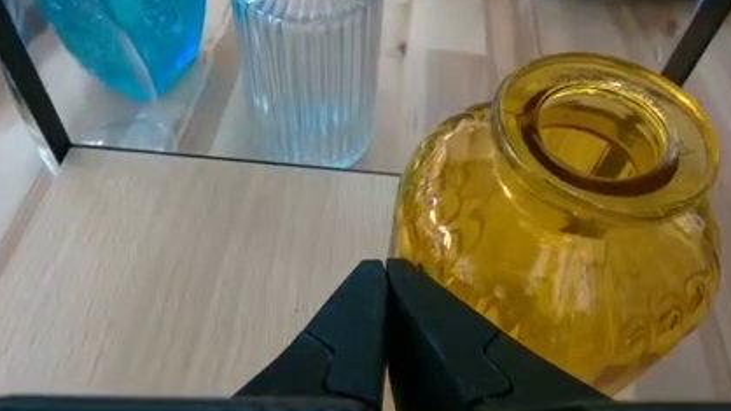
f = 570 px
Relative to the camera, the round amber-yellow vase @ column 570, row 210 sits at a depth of 11.1 centimetres.
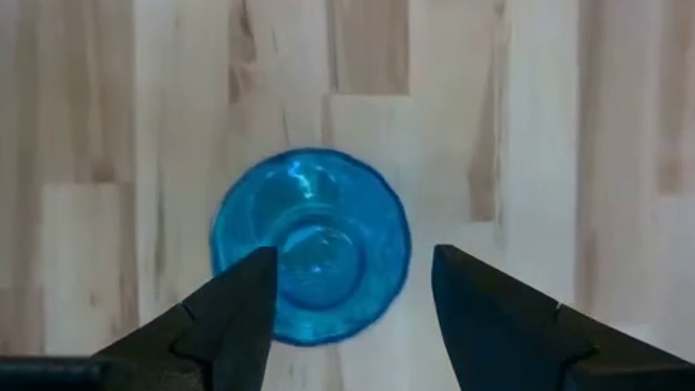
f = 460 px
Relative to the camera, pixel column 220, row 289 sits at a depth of 7.9 centimetres.
